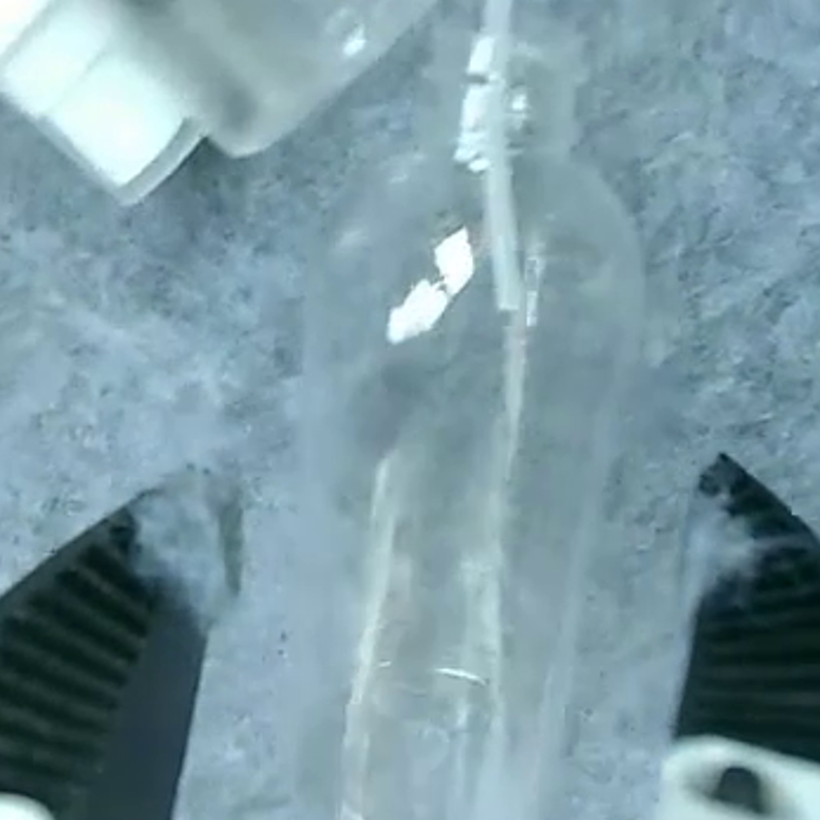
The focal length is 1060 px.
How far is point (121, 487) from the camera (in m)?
0.17
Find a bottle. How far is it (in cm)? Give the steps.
Pixel: (459, 414)
Endpoints: (308, 460), (613, 460)
Apparent size = 613 - 308 = 305 px
Real size ~ 4.7 cm
Depth = focal length * real size / apparent size = 1060 * 4.7 / 305 = 16.3 cm
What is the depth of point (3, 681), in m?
0.09
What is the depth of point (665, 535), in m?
0.17
